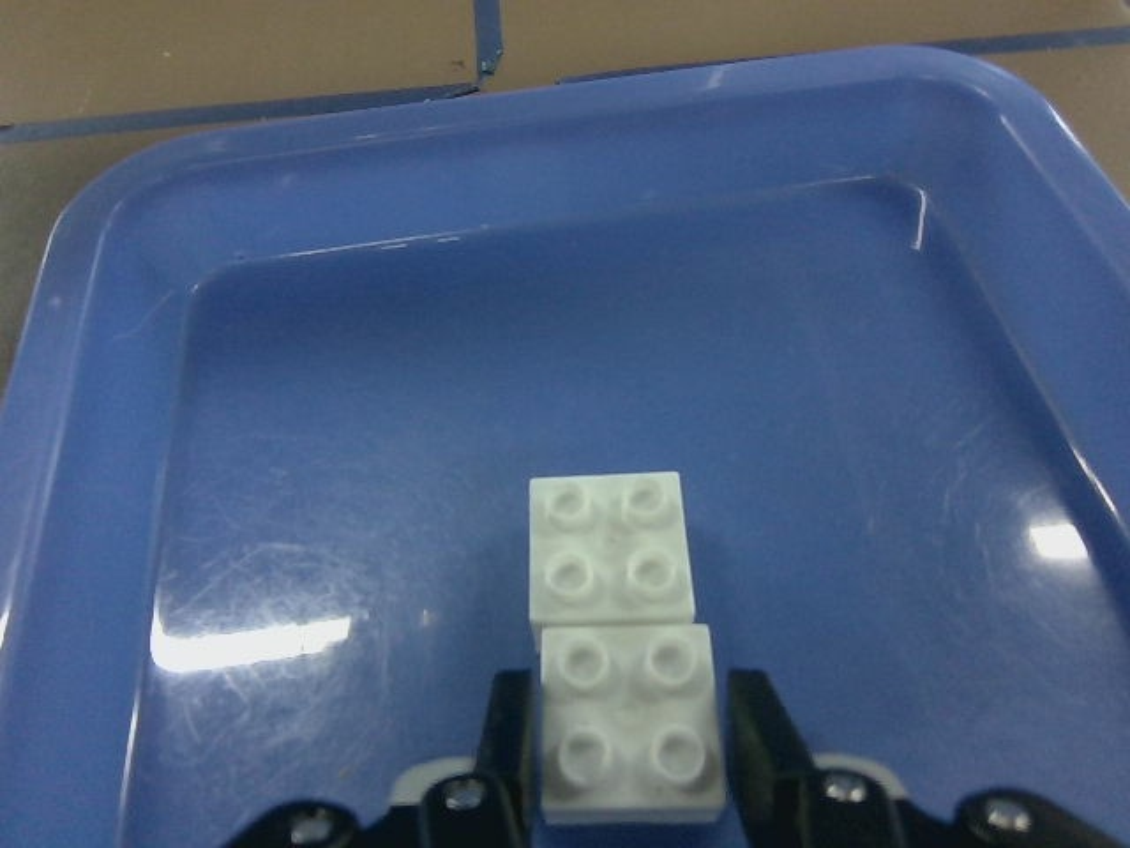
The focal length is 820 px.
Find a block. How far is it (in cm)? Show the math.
Position in the image: (629, 714)
Edge pixels: (542, 727), (717, 722)
Size in pixels = √((717 − 542)² + (727 − 722)²) = 175 px
Physical size ≈ 3.1 cm
Distance = focal length × physical size ÷ size in pixels = 820 × 3.1 ÷ 175 = 14.5 cm
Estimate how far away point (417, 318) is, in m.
0.226
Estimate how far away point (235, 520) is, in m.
0.193
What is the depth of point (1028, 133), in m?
0.214
